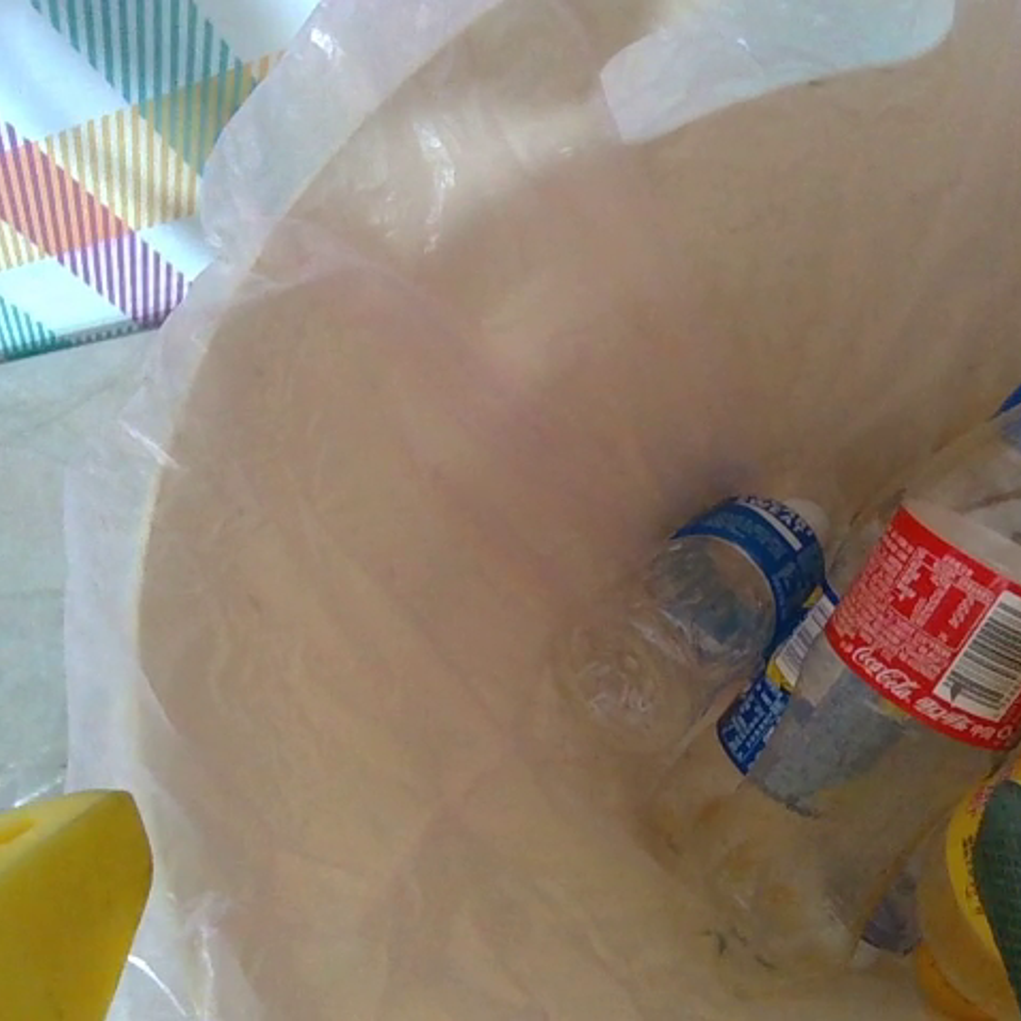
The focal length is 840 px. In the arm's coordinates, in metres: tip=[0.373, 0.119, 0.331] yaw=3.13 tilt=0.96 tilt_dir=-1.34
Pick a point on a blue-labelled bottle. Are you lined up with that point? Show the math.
Blue-labelled bottle: pixel (730, 597)
Where the gripper would land, going straight down: (793, 895)
Offset right in the image ≈ -0.008 m
Offset up in the image ≈ 0.110 m
Image right, in the arm's axes = (cos(yaw), sin(yaw)) = (cos(3.13), sin(3.13)) = (-1.000, 0.012)
Image up, in the arm's axes = (-sin(yaw), cos(yaw)) = (-0.012, -1.000)
Move = offset right * image right + offset up * image up = -0.008 * (-1.000, 0.012) + 0.110 * (-0.012, -1.000) = (0.007, -0.110) m
Target = tip + move = (0.373, 0.119) + (0.007, -0.110) = (0.380, 0.009) m
Distance to move = sqrt(0.007^2 + (-0.110)^2) = 0.110 m
Lined up (within 0.02 m)? 0.110 >= 0.02, so no
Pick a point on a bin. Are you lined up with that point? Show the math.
Bin: pixel (410, 533)
Where the gripper would land, going straight down: (793, 895)
Offset right in the image ≈ -0.080 m
Offset up in the image ≈ 0.094 m
Image right, in the arm's axes = (cos(yaw), sin(yaw)) = (cos(3.13), sin(3.13)) = (-1.000, 0.012)
Image up, in the arm's axes = (-sin(yaw), cos(yaw)) = (-0.012, -1.000)
Move = offset right * image right + offset up * image up = -0.080 * (-1.000, 0.012) + 0.094 * (-0.012, -1.000) = (0.079, -0.095) m
Target = tip + move = (0.373, 0.119) + (0.079, -0.095) = (0.452, 0.024) m
Distance to move = sqrt(0.079^2 + (-0.095)^2) = 0.124 m
Lined up (within 0.02 m)? 0.124 >= 0.02, so no
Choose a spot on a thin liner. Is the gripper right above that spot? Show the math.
Thin liner: pixel (772, 56)
Where the gripper would land, going straight down: (793, 895)
Offset right in the image ≈ 0.041 m, ignoring height (the point only appears left of the landing spot because of the viewpoint)
Offset up in the image ≈ 0.185 m
Image right, in the arm's axes = (cos(yaw), sin(yaw)) = (cos(3.13), sin(3.13)) = (-1.000, 0.012)
Image up, in the arm's axes = (-sin(yaw), cos(yaw)) = (-0.012, -1.000)
Move = offset right * image right + offset up * image up = 0.041 * (-1.000, 0.012) + 0.185 * (-0.012, -1.000) = (-0.043, -0.185) m
Target = tip + move = (0.373, 0.119) + (-0.043, -0.185) = (0.330, -0.066) m
Distance to move = sqrt((-0.043)^2 + (-0.185)^2) = 0.190 m
Lined up (within 0.02 m)? 0.190 >= 0.02, so no
